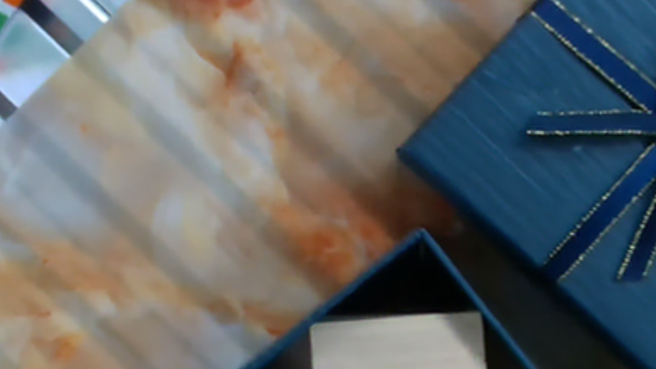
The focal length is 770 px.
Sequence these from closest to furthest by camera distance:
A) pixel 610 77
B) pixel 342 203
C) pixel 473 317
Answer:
pixel 473 317
pixel 610 77
pixel 342 203

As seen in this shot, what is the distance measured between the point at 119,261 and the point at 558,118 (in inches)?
7.42

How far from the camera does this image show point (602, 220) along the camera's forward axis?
11.16 inches

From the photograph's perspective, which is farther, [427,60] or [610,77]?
[427,60]

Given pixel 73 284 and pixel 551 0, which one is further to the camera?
pixel 73 284

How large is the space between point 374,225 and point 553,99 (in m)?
0.089

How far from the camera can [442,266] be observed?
0.863 feet

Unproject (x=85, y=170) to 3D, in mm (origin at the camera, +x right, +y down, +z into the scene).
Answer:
(-102, -5, 332)

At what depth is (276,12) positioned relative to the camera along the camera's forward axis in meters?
0.330

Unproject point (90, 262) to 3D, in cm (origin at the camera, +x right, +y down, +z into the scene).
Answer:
(-10.0, 3.3, 33.0)

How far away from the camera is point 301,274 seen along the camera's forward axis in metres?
0.323

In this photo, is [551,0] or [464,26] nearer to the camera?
[551,0]

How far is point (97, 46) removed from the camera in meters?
0.334

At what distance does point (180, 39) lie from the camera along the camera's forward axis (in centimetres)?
33.2

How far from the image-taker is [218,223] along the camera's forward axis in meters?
0.327

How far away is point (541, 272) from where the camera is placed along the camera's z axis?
28.5 centimetres

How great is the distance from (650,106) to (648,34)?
0.087 ft

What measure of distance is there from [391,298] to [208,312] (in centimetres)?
7.9

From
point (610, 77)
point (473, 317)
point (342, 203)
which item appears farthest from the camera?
point (342, 203)

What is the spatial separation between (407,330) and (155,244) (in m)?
0.124

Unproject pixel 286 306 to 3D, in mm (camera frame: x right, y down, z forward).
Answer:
(-18, 52, 323)

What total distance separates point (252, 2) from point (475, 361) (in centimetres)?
17.5

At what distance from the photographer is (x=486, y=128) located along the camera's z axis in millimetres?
288
